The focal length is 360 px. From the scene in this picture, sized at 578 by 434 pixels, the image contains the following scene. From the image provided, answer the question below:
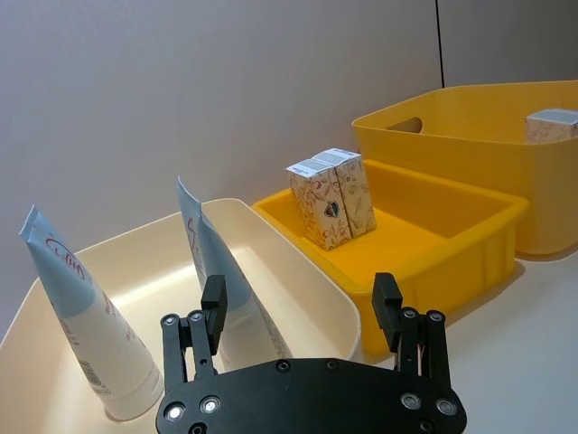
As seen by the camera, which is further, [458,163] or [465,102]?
[465,102]

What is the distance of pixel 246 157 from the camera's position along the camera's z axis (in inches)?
19.01

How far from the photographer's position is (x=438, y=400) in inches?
4.35

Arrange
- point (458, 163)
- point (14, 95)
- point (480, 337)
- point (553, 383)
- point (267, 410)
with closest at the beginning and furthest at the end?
point (267, 410) < point (553, 383) < point (480, 337) < point (458, 163) < point (14, 95)

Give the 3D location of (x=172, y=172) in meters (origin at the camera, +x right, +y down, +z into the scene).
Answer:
(-0.147, -0.059, 0.453)

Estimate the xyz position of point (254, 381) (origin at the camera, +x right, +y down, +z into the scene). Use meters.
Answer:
(-0.011, 0.054, 0.118)

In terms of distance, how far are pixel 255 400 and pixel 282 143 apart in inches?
16.45

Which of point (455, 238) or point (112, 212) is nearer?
point (455, 238)

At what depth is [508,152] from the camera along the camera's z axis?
29.4 cm

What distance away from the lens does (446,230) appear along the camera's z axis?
15.24 inches

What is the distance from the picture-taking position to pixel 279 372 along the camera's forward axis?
121 millimetres

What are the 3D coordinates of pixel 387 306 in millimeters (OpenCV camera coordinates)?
(46, 41, 163)

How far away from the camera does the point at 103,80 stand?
395mm

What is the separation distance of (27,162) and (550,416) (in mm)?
514

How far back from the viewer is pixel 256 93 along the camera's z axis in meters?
0.46

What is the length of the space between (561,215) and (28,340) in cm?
48.6

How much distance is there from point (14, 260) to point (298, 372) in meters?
0.44

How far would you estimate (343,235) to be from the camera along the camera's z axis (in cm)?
43.2

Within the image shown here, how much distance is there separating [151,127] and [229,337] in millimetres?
315

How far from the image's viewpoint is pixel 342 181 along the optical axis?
0.41 m

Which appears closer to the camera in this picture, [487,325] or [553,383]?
[553,383]

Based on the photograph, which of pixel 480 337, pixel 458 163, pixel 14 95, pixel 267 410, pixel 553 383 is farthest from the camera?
pixel 14 95

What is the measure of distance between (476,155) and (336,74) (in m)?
0.25
